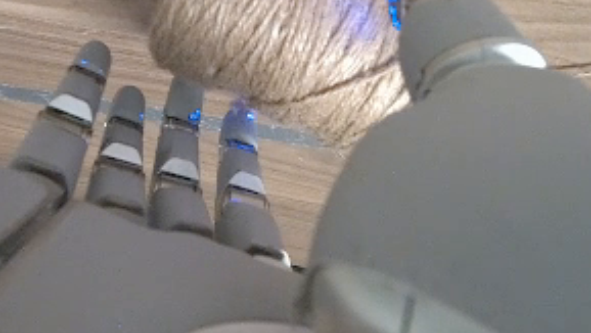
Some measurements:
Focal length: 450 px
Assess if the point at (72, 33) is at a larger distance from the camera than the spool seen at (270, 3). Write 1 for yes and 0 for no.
1

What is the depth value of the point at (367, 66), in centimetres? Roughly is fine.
I'd say 15 cm.

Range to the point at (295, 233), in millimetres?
I'd say 458 mm.

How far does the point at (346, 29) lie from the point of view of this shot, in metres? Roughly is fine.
Looks like 0.15 m.

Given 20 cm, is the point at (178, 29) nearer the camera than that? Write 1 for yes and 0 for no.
1

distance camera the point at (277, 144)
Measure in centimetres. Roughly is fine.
I'd say 32 cm.

